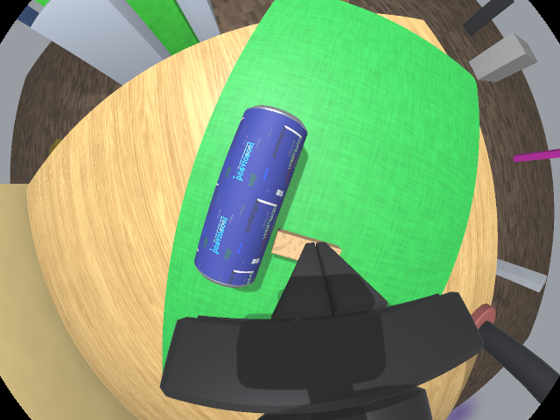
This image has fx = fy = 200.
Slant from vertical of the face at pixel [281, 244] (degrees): 90 deg
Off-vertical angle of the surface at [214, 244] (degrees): 72 deg
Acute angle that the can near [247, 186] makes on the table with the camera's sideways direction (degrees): 70 deg
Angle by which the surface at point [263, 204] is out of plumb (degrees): 55 deg
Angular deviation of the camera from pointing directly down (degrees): 4 deg
